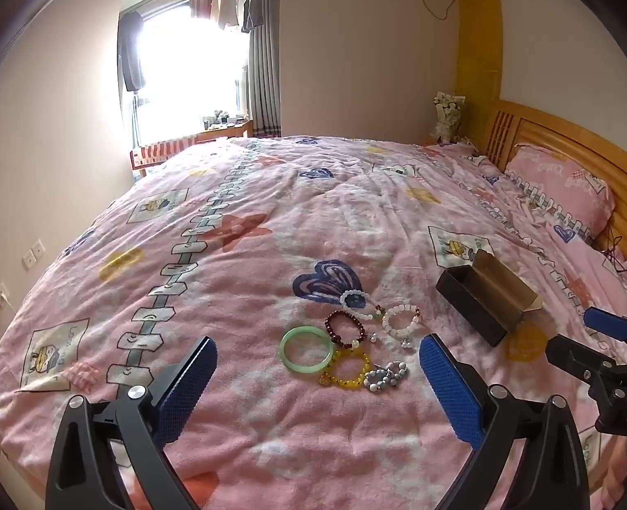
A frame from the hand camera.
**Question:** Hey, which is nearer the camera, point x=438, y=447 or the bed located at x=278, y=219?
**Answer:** It looks like point x=438, y=447 is nearer.

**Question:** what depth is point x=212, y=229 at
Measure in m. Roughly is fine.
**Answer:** Maybe 0.56 m.

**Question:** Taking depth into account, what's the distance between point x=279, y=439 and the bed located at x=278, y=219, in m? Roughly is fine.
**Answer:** About 0.48 m apart.

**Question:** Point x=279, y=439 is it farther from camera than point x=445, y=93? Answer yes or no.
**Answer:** No

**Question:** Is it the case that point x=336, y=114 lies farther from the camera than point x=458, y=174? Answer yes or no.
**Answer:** Yes

